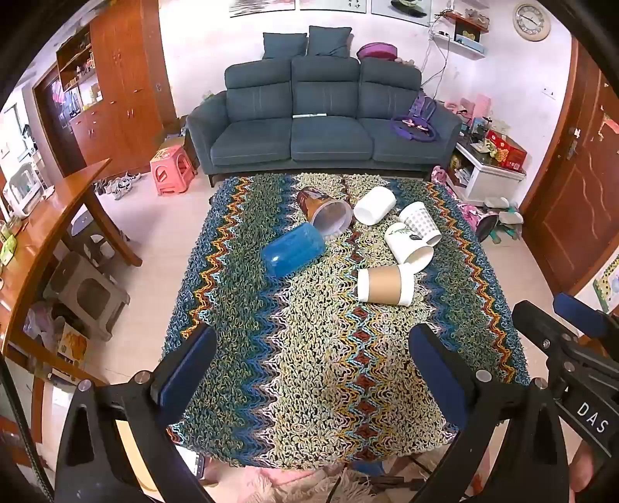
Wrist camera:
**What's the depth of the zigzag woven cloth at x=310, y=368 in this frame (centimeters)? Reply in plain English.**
The distance between the lens and the zigzag woven cloth at x=310, y=368 is 29.2 centimeters.

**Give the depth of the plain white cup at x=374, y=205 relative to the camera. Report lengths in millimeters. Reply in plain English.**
Relative to the camera, the plain white cup at x=374, y=205 sits at a depth of 460 millimeters.

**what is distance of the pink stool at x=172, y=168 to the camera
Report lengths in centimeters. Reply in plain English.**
The distance from the camera to the pink stool at x=172, y=168 is 155.9 centimeters.

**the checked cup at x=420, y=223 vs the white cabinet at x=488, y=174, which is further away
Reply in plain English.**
As for the checked cup at x=420, y=223 and the white cabinet at x=488, y=174, the farther away is the white cabinet.

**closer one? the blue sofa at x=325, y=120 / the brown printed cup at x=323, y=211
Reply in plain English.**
Between the blue sofa at x=325, y=120 and the brown printed cup at x=323, y=211, the one closer to the camera is the brown printed cup.

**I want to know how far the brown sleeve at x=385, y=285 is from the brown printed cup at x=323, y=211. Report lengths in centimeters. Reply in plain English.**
The direct distance between the brown sleeve at x=385, y=285 and the brown printed cup at x=323, y=211 works out to 18.9 centimeters.

